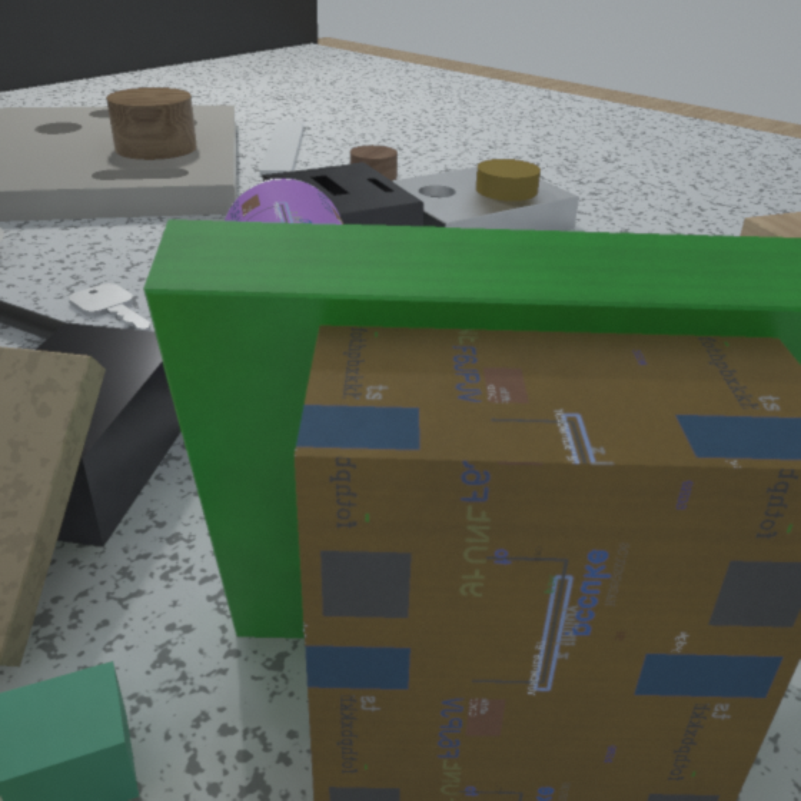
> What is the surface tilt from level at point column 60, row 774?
90 deg
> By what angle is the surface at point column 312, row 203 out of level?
23 deg
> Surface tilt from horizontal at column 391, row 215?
89 deg
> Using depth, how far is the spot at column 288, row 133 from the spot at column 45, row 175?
7 inches
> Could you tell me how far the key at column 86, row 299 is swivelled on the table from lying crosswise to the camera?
45 deg
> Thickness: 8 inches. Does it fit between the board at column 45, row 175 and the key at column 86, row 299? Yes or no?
no
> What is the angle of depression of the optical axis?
33 deg
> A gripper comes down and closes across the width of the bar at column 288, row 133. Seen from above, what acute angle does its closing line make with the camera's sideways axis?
3 deg
